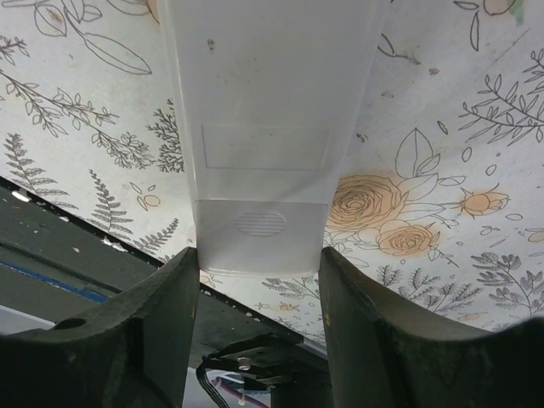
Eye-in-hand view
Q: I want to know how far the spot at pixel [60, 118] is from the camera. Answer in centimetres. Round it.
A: 13cm.
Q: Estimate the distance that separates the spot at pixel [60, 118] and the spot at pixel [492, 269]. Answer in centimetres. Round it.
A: 23cm.
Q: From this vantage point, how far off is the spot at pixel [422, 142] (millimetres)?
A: 137mm.
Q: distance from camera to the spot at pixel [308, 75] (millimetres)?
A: 96mm.
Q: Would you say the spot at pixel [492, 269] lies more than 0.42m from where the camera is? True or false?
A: False.
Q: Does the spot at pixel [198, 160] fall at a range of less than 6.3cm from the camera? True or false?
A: False.
